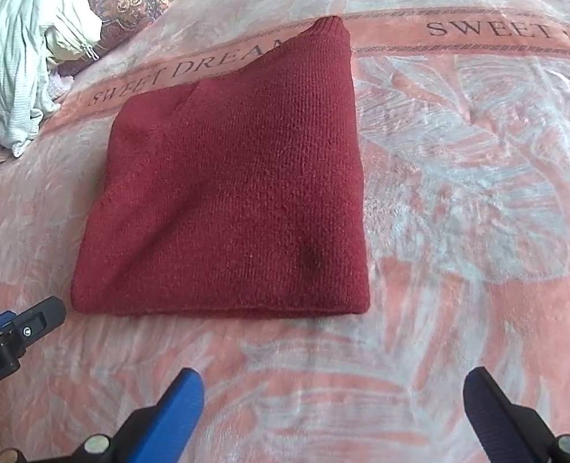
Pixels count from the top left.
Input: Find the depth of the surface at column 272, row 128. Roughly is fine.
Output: Depth: 10 in.
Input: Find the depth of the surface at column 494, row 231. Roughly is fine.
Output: Depth: 9 in.
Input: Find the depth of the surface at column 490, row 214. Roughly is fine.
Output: Depth: 9 in.
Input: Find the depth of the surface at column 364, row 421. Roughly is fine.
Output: Depth: 7 in.
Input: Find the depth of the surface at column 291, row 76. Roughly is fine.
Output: Depth: 11 in.
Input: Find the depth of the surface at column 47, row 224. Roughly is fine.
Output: Depth: 17 in.
